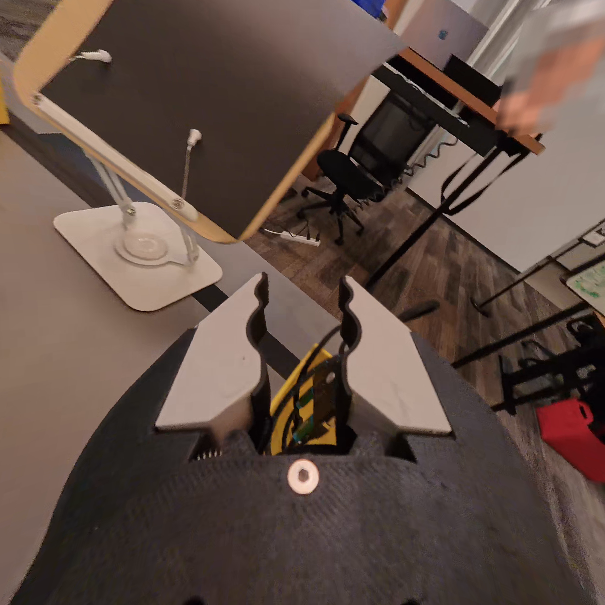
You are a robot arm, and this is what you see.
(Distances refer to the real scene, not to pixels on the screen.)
Length of the straight line joining the spot at (478, 60) and the spot at (265, 235)? Answer in a sentence. My estimate is 3.35 meters.
Camera-to-spot at (276, 472) range? Tell me briefly. About 0.05 meters from the camera.
So how far is the spot at (7, 463) from the spot at (567, 161)? Tell me briefly. Roughly 4.74 meters in a straight line.
How far away from the viewer does the spot at (265, 235) sit? Answer in a sentence. It's 1.76 meters away.
What's the depth of the spot at (512, 262) in this frame? Tell me briefly. 3.82 meters.
distance from the spot at (414, 264) to the spot at (276, 472)? Answer in a sentence. I'd say 2.77 meters.
For this image, determine the depth of the spot at (414, 264). Tell me briefly. 2.55 meters from the camera.
Which object, the spot at (7, 463) or the spot at (478, 60), has more distance to the camera? Answer in a sentence. It would be the spot at (478, 60).
